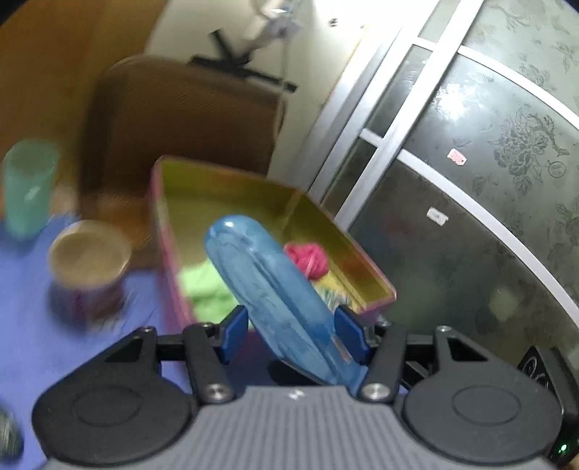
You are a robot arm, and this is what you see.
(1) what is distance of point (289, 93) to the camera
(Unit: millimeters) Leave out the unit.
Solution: 495
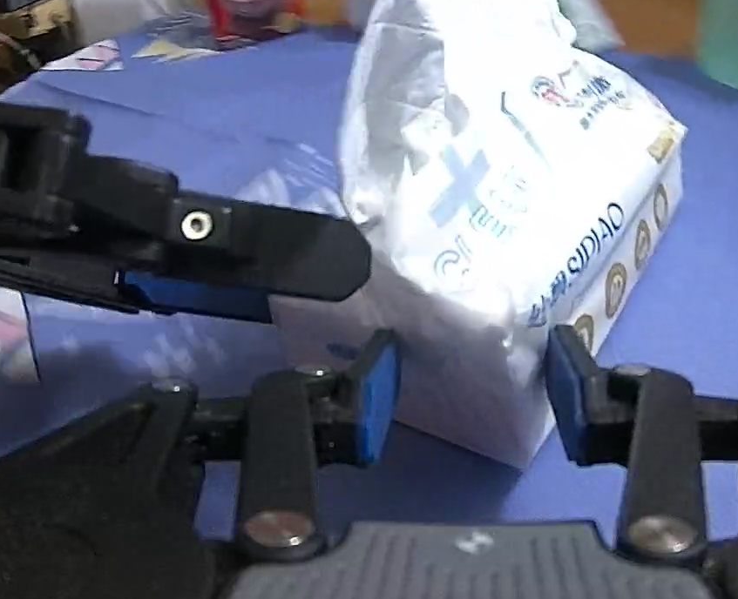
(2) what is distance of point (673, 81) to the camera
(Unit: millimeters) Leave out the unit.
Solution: 369
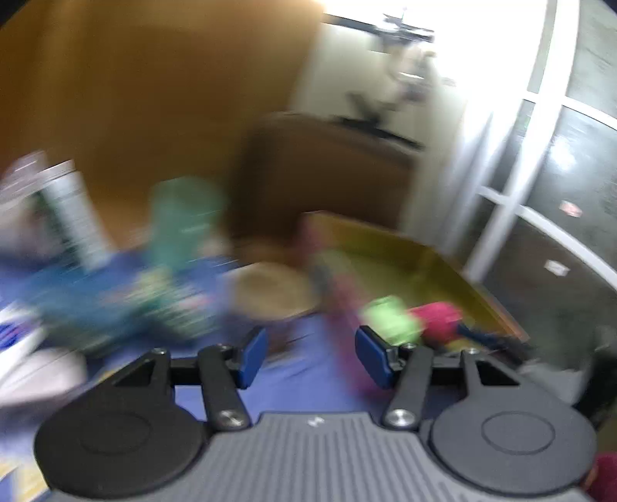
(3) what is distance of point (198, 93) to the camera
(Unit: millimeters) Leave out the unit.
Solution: 331
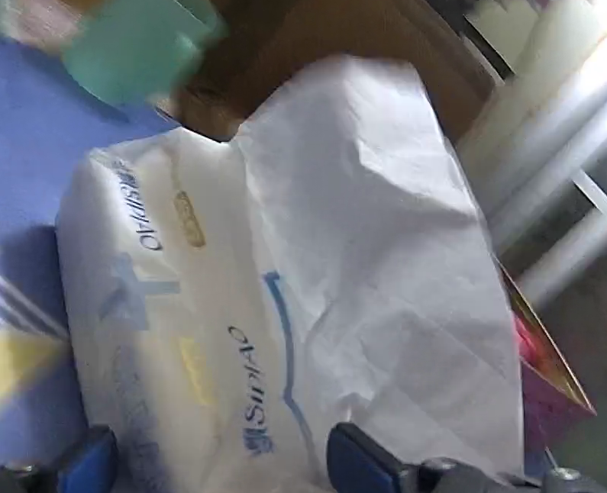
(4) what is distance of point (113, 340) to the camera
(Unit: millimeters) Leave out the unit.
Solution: 148
